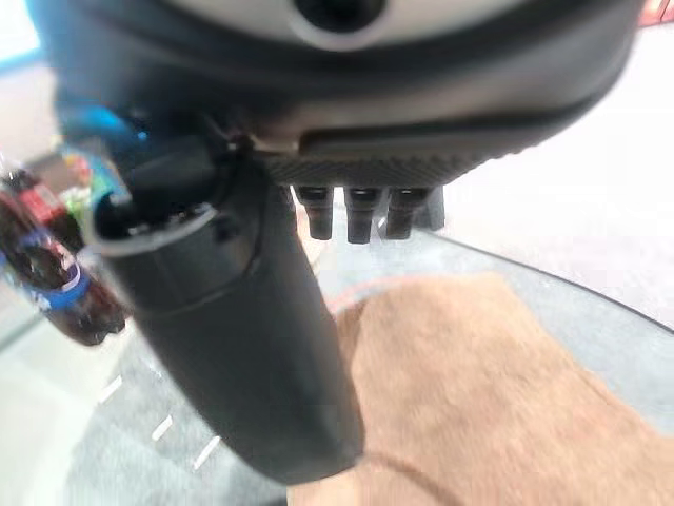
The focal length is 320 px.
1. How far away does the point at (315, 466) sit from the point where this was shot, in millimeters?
81 mm from the camera.
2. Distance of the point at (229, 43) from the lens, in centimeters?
Somewhere near 4.3 cm.
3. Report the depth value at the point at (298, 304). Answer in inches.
Depth: 2.4 in.
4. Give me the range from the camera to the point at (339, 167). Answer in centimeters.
Looks like 7.1 cm.
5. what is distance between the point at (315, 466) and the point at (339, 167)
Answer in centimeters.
Straight line: 7.4 cm.
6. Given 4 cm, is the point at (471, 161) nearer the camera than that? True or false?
false
